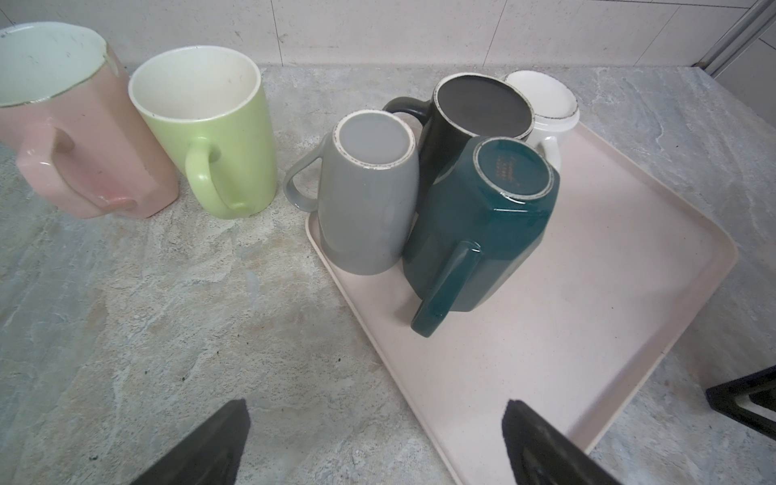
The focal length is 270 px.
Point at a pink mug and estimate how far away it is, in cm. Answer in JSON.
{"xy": [93, 160], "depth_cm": 18.3}
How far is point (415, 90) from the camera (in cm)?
38.2
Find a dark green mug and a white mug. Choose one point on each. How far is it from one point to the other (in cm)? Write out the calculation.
Dark green mug: at (486, 209), depth ~ 14.7 cm
White mug: at (548, 95), depth ~ 24.8 cm
Offset across the image ~ 15.2 cm
Depth offset = 24.8 - 14.7 = 10.1 cm
Straight-line distance = sqrt(offset across the image**2 + depth offset**2) = sqrt(15.2**2 + 10.1**2) = 18.2 cm
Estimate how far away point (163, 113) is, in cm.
19.8
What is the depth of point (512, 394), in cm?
20.5
